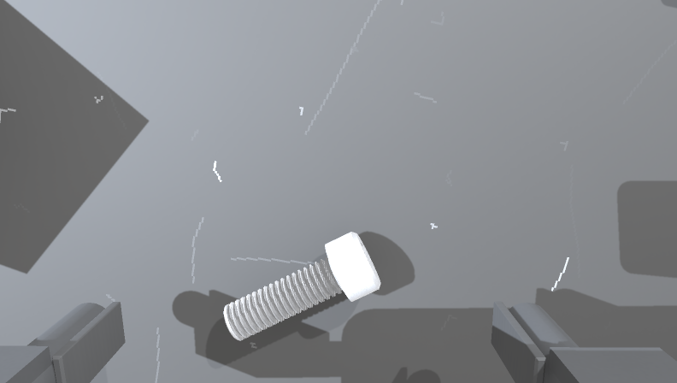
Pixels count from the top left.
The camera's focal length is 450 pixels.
Please report the distance between the lens and the bolt near (306, 288). In cm, please.
12.9 cm
Is the spot at (184, 120) less than 5 cm from the camera?
no
I'd like the distance from the camera to the spot at (22, 204). In cm, please.
13.5 cm
how far is it the spot at (184, 120) to the bolt near (306, 288)
In cm, please.
6.1 cm
How far off is the spot at (200, 37) from whoever took this picture, in cm?
12.8 cm
